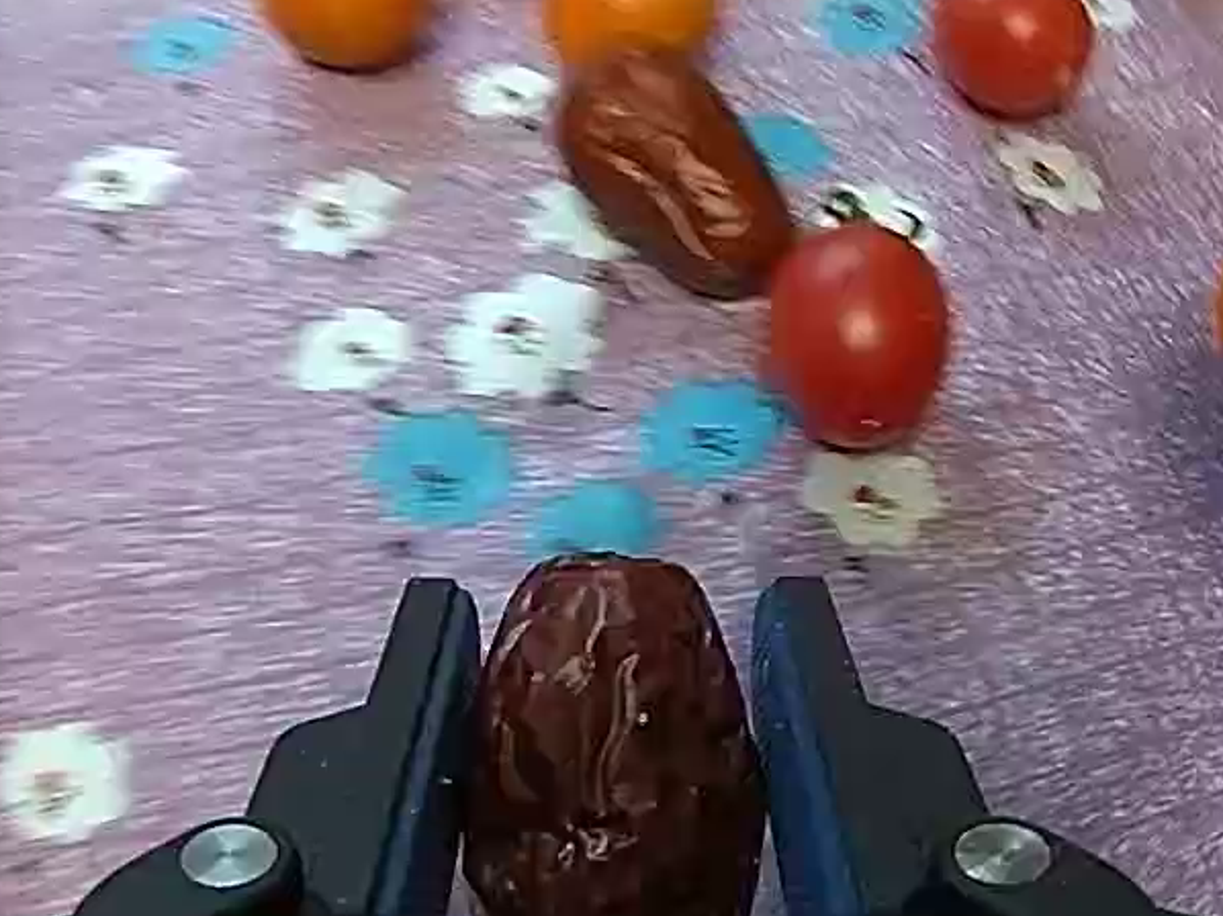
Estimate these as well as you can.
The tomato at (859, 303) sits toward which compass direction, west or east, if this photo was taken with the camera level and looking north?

east

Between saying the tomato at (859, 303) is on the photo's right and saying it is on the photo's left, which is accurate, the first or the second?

the first

